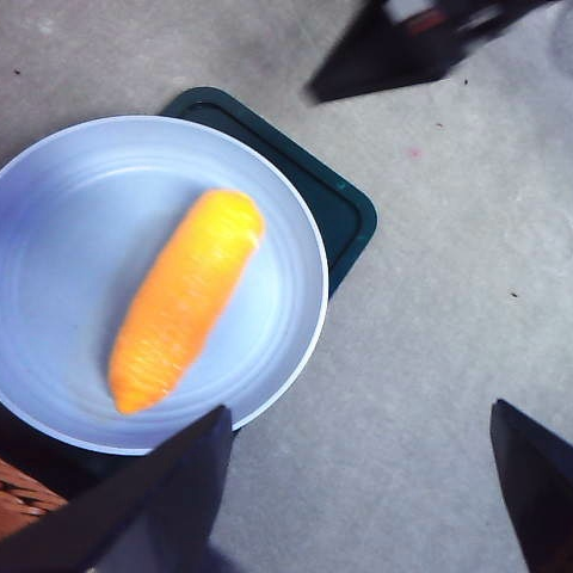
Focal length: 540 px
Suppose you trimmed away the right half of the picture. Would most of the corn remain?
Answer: yes
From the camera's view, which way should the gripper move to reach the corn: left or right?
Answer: left
